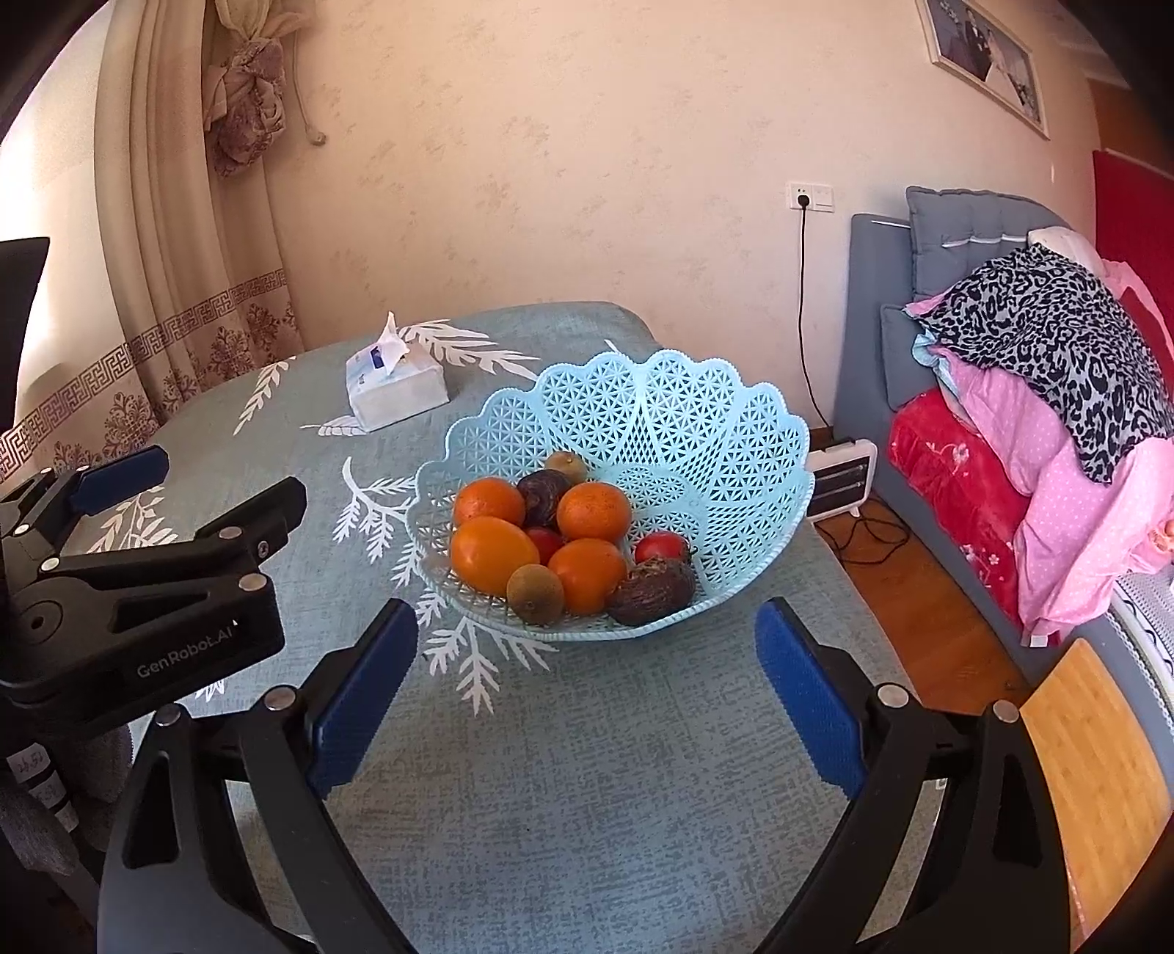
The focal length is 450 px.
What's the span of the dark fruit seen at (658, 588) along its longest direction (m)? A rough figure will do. 0.04
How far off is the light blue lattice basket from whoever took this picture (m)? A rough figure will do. 0.28
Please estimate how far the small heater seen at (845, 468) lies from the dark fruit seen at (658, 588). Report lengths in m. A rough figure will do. 1.25
